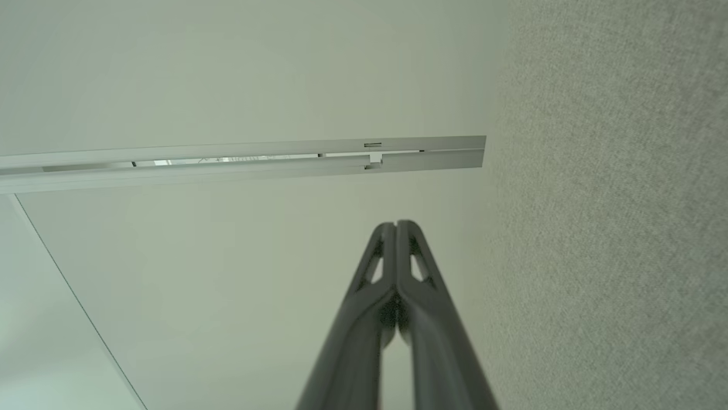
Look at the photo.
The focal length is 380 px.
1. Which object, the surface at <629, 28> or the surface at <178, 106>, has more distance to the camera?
The surface at <178, 106>
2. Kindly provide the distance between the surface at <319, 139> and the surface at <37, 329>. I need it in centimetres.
92.3 centimetres
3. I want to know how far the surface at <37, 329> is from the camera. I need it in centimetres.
101.1 centimetres
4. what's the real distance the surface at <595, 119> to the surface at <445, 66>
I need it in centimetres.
53.3 centimetres
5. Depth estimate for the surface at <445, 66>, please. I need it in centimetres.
69.4 centimetres
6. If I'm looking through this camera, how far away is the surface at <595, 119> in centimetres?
20.4 centimetres
